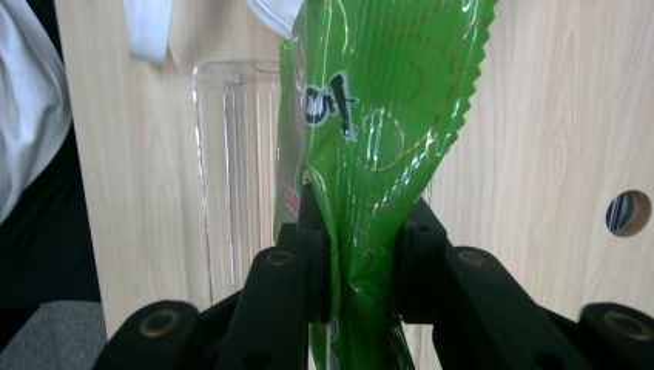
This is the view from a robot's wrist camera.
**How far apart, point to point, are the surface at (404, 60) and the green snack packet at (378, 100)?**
0.9 cm

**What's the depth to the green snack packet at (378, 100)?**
Maybe 6.9 cm.

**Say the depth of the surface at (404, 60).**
6.6 cm.

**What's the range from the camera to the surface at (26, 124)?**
It's about 30.5 cm away.

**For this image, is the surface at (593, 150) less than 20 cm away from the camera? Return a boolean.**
False

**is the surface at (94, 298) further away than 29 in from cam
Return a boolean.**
False

